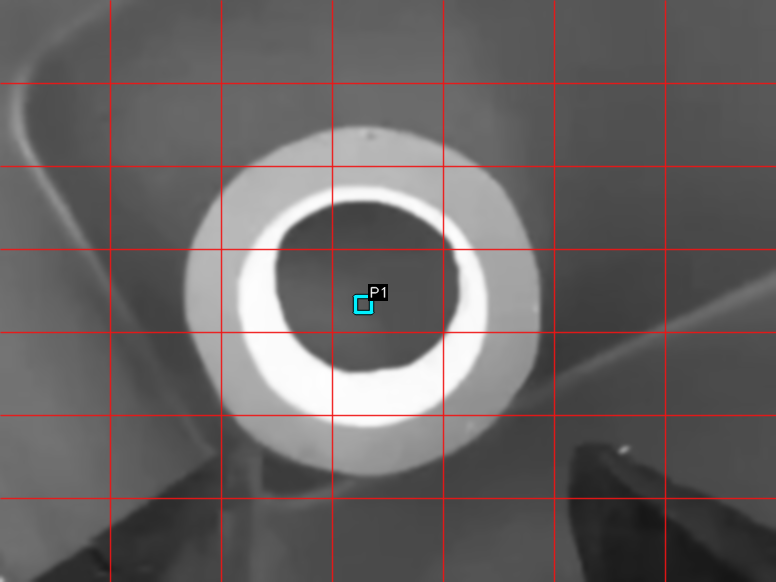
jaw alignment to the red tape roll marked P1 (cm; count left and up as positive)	(0.9, 0.6)
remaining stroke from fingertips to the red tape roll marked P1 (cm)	5.9
